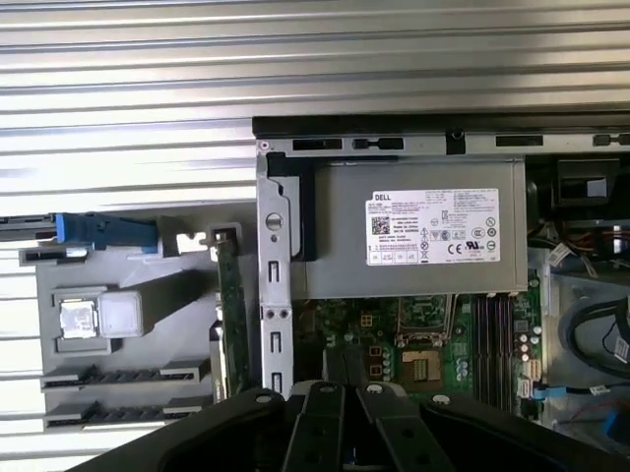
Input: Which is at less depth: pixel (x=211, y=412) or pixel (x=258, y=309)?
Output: pixel (x=211, y=412)
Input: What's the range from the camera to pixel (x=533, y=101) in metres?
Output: 0.377 m
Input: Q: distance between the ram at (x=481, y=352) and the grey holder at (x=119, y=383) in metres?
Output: 0.335 m
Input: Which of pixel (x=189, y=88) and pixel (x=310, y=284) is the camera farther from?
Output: pixel (x=189, y=88)
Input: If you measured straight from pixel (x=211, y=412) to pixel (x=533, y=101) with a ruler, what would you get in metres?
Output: 0.409 m
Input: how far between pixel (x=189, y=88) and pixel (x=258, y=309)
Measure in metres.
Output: 0.224 m
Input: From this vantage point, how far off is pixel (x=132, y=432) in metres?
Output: 0.378 m
